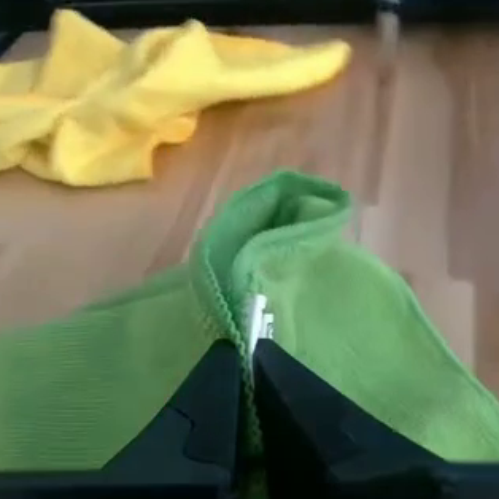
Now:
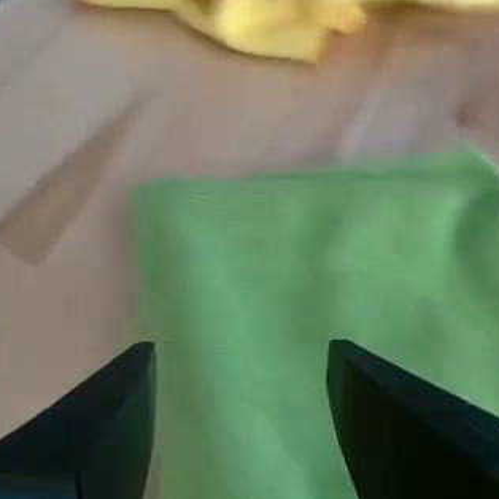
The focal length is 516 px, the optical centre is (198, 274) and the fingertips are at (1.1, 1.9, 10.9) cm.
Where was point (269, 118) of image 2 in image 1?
[112, 239]
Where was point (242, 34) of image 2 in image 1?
[79, 171]
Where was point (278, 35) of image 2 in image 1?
[112, 163]
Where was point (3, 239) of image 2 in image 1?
out of view
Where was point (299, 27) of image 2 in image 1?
[130, 150]
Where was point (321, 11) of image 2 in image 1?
[149, 131]
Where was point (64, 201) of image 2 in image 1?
out of view
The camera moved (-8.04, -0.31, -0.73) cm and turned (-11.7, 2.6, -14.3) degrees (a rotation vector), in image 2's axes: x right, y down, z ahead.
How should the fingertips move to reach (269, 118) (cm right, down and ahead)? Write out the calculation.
In image 1: (112, 239)
Lens distortion: small
Corrected for the turn = (112, 239) rotated by (11.7, -2.6, 14.3) degrees = (109, 106)
Parallax in x = 109 − 269 = -160 px
Pixels from centre = 109 − 198 = -89 px
Depth = (focal length × move right − pixels from centre × move ahead) ÷ parallax = (516 × (-8.04) − (-89) × (-0.73)) ÷ (-160) = (-4148.64 − 64.97) ÷ (-160) = -4213.61 ÷ (-160) = 26.3 cm
Right of the camera = (x − centre x) × depth ÷ focal length = (269 − 198) × 26.3 ÷ 516 = 3.6 cm
Down from the camera = (y − centre y) × depth ÷ focal length = (118 − 274) × 26.3 ÷ 516 = -8.0 cm
From the fingertips = (right, down, depth) − fingertips = (3.6, -8.0, 26.3) − (1.1, 1.9, 10.9) = (2.5, -9.9, 15.4) cm
Between the fingers? no
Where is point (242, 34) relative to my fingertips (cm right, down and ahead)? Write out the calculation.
In image 1: (79, 171)
Lens distortion: small
Corrected for the turn = (79, 171) rotated by (11.7, -2.6, 14.3) degrees = (90, 22)
Parallax in x = 90 − 242 = -152 px
Pixels from centre = 90 − 198 = -108 px
Depth = (focal length × move right − pixels from centre × move ahead) ÷ parallax = (516 × (-8.04) − (-108) × (-0.73)) ÷ (-152) = (-4148.64 − 78.84) ÷ (-152) = -4227.48 ÷ (-152) = 27.8 cm
Right of the camera = (x − centre x) × depth ÷ focal length = (242 − 198) × 27.8 ÷ 516 = 2.4 cm
Down from the camera = (y − centre y) × depth ÷ focal length = (34 − 274) × 27.8 ÷ 516 = -12.9 cm
From the fingertips = (right, down, depth) − fingertips = (2.4, -12.9, 27.8) − (1.1, 1.9, 10.9) = (1.3, -14.8, 16.9) cm
Between the fingers? no
